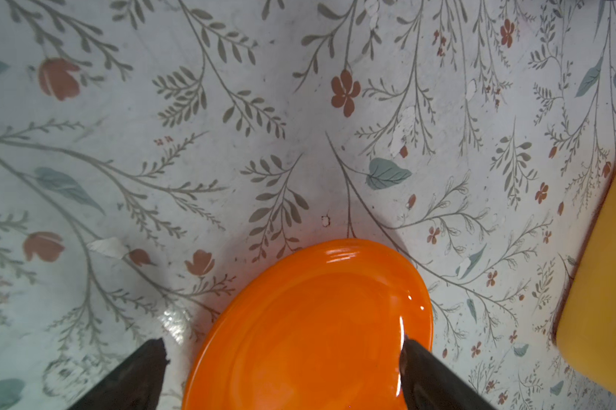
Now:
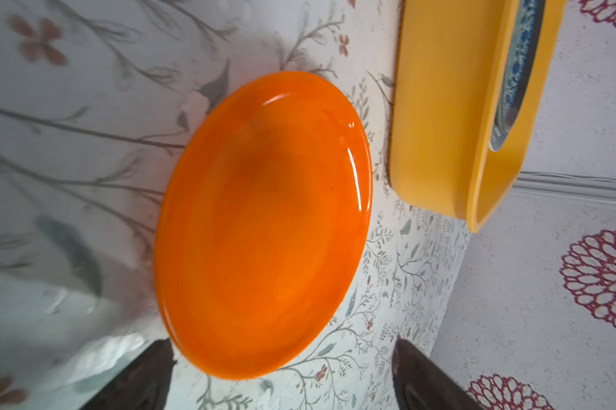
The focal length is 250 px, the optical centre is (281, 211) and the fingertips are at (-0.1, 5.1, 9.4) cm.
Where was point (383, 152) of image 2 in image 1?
[554, 312]
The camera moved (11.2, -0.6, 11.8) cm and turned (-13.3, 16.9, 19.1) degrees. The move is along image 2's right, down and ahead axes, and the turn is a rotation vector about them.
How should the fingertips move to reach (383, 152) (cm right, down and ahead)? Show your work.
In image 1: (554, 312)
Lens distortion: small
With the camera's turn undone = (554, 312) rotated by (13.3, -16.9, -19.1) degrees = (430, 175)
Parallax in x = 430 - 383 = 47 px
Pixels from centre = 430 - 281 = 149 px
Depth = (focal length * move right - pixels from centre * move ahead) / parallax = (250 * 11.2 - 149 * 11.8) / 47 = (2800 - 1758.2) / 47 = 1041.8 / 47 = 22.2 cm
Right of the camera ~ 9.0 cm
Down from the camera ~ -4.9 cm
From the fingertips = (right, down, depth) - fingertips = (9.0, -4.9, 22.2) - (-0.1, 5.1, 9.4) = (9.1, -10.0, 12.8) cm
Between the fingers? no
